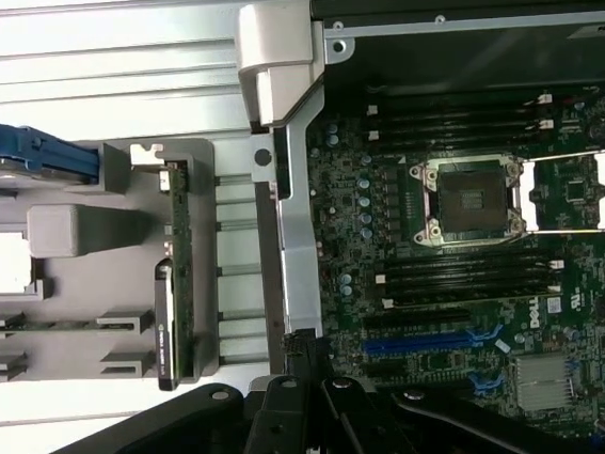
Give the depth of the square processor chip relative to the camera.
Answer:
0.351 meters
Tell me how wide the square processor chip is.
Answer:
0.058 meters
